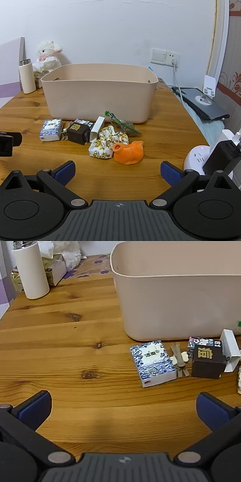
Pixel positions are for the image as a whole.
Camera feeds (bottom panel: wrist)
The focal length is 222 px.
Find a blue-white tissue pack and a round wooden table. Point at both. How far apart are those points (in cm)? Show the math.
Blue-white tissue pack: pixel (152, 363), depth ≈ 29.6 cm
Round wooden table: pixel (65, 336), depth ≈ 39.7 cm
Difference in the image plane ≈ 15.2 cm
Depth difference = 39.7 − 29.6 = 10.1 cm
Straight-line distance = √(difference in the image plane² + depth difference²) = √(15.2² + 10.1²) = 18.2 cm
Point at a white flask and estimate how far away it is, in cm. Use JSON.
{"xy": [31, 269], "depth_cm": 48.2}
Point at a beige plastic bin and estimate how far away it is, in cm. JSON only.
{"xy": [198, 289], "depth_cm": 28.1}
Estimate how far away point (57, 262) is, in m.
0.579
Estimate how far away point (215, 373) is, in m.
0.285
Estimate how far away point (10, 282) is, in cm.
73.0
